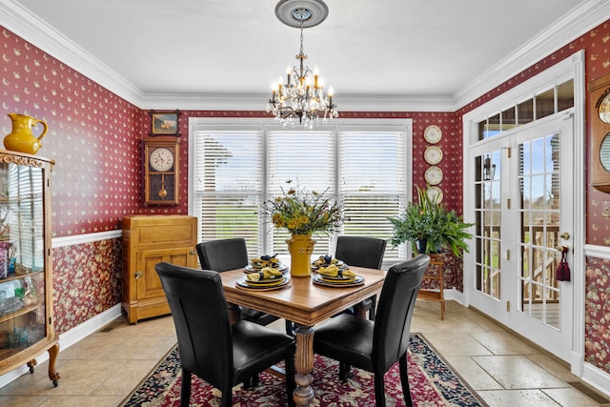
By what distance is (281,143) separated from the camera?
4.39 m

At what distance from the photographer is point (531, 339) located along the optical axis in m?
3.04

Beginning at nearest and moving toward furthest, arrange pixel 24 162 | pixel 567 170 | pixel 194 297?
1. pixel 194 297
2. pixel 24 162
3. pixel 567 170

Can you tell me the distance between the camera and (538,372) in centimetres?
253

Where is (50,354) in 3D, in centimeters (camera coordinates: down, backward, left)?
(107, -233, 181)

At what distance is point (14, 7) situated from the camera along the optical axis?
7.73 ft

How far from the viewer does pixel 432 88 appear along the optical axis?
4.06m

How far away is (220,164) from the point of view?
4.40 m

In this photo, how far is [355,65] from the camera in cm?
336

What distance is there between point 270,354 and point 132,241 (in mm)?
2365

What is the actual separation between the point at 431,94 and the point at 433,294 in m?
2.53

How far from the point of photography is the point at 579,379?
7.95ft

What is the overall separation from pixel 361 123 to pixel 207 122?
6.76ft

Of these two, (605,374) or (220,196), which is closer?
(605,374)

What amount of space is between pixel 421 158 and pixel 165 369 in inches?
148

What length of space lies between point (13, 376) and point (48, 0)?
8.95 ft

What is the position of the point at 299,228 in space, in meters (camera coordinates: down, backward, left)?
(0.17, -2.25, 0.04)

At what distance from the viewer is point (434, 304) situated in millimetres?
4195

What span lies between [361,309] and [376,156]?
8.07 feet

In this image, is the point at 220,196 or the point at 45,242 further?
the point at 220,196

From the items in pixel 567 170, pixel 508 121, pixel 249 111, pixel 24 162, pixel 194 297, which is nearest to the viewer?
pixel 194 297

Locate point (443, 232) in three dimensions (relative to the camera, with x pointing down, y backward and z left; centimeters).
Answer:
(32, -366, -155)

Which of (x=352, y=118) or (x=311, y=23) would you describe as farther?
(x=352, y=118)
